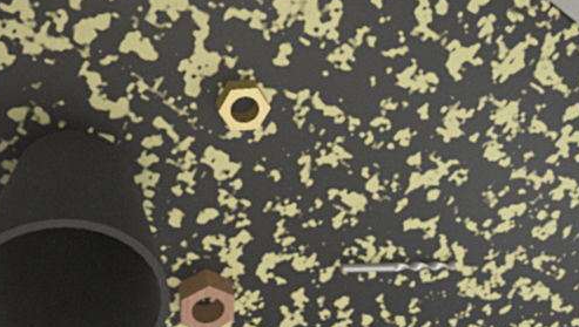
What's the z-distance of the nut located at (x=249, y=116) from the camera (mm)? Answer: Along the camera's viewing axis, the nut located at (x=249, y=116) is 320 millimetres out.
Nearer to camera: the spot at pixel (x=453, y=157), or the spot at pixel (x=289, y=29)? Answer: Out of the spot at pixel (x=453, y=157) and the spot at pixel (x=289, y=29), closest to the camera is the spot at pixel (x=289, y=29).
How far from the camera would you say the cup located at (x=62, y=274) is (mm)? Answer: The cup located at (x=62, y=274) appears at a camera distance of 306 millimetres.
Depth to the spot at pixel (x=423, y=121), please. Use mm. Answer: From the lens, the spot at pixel (x=423, y=121) is about 347 millimetres away.
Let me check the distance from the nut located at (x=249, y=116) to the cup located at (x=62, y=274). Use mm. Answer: Measured in 3D, the distance from the nut located at (x=249, y=116) to the cup located at (x=62, y=274) is 102 millimetres.
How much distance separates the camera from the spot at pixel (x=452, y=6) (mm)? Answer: The spot at pixel (x=452, y=6) has a depth from the camera of 321 millimetres.
